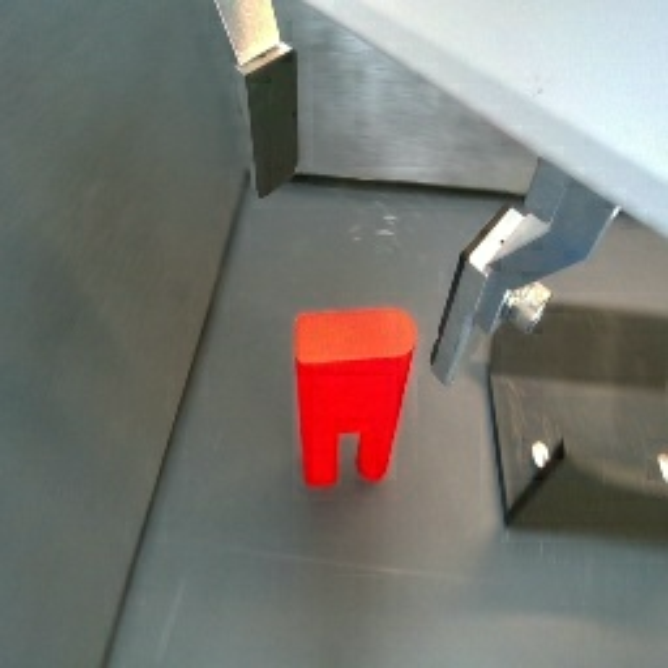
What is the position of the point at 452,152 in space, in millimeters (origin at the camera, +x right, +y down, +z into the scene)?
(112, -123, 362)

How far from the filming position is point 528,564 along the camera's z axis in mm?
229

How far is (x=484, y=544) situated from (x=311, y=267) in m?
0.195

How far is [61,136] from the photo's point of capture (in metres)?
0.248

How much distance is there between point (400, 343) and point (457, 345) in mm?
50

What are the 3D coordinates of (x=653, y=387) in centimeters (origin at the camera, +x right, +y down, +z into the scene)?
(21.9, 2.6, 27.0)

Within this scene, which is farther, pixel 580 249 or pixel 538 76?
pixel 580 249

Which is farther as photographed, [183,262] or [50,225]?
[183,262]

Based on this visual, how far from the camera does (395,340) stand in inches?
6.86

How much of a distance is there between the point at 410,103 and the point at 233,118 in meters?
0.163

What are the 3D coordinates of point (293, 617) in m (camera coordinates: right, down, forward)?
(-0.017, 0.112, 0.217)

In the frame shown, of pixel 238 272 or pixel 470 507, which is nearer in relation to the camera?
pixel 470 507

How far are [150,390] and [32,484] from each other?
0.237 feet

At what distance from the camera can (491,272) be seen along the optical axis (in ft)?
0.341

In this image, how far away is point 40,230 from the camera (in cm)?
22.5

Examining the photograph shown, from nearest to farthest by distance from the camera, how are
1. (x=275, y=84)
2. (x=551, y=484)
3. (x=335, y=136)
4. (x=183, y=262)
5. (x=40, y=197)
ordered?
(x=275, y=84), (x=551, y=484), (x=40, y=197), (x=183, y=262), (x=335, y=136)

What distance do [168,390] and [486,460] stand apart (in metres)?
0.206

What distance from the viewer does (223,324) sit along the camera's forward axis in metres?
0.307

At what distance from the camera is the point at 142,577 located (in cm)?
22.5

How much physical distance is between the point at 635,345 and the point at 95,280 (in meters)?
0.344

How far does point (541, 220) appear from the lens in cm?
9.4

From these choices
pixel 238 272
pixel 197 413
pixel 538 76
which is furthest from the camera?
pixel 238 272

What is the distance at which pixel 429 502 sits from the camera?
0.245m
